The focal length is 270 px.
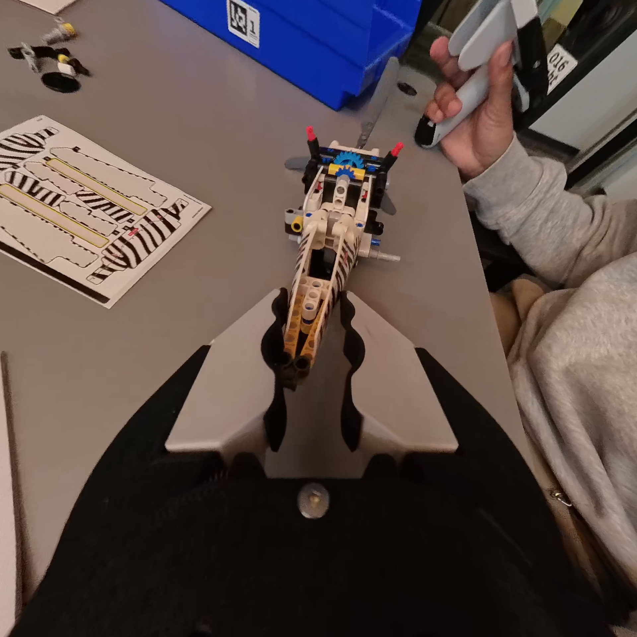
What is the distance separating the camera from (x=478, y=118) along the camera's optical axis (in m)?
0.311

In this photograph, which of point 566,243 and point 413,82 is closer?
point 566,243

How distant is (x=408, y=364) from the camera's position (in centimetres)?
8.7

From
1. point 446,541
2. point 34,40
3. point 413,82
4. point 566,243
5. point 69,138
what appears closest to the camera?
point 446,541

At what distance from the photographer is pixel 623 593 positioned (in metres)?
0.220

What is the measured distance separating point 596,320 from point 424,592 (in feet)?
1.042

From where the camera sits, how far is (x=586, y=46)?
273 mm

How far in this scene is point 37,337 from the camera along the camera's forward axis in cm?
14.4

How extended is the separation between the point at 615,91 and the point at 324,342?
3361 mm

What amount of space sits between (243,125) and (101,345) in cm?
24.3

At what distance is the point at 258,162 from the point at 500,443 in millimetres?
276

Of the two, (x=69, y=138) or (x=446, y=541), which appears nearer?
(x=446, y=541)

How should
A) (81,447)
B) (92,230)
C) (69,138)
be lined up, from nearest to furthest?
(81,447), (92,230), (69,138)

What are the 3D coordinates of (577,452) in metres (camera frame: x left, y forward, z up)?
(-0.217, 0.224, -0.112)

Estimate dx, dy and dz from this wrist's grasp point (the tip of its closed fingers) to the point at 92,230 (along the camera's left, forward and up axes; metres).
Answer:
(0.150, 0.025, 0.044)

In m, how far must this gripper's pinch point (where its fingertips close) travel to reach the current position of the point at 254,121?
0.233

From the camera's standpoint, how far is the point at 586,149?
7.749ft

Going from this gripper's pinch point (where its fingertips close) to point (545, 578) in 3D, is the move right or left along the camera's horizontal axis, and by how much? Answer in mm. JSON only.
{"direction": "right", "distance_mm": 37}

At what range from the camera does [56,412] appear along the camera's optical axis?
0.436 ft

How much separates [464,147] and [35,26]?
0.457m

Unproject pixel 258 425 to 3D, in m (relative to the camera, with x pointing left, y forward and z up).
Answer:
(0.015, 0.068, -0.027)

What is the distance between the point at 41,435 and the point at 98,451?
2.6 centimetres

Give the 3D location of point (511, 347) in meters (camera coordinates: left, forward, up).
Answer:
(-0.243, 0.336, -0.036)

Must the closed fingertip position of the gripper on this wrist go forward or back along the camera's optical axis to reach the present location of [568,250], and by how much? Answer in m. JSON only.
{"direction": "forward", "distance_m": 0.216}

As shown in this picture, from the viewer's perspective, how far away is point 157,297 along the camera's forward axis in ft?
0.563

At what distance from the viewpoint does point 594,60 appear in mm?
276

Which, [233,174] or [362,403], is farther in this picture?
[233,174]
